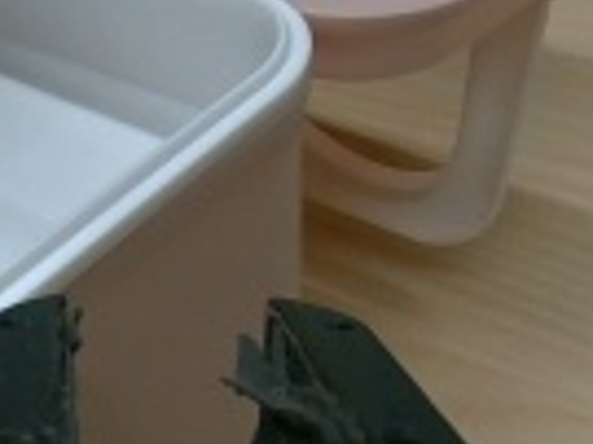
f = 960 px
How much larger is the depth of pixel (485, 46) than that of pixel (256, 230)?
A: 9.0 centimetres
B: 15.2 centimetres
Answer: A
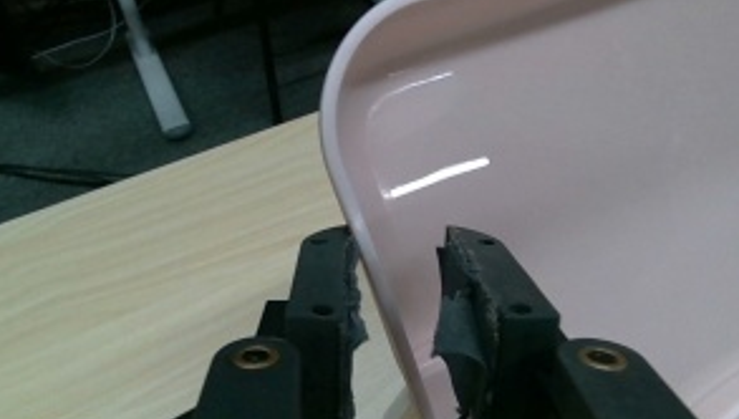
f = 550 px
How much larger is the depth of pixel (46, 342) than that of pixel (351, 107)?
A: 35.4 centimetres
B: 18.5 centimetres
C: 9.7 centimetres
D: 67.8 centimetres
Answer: B
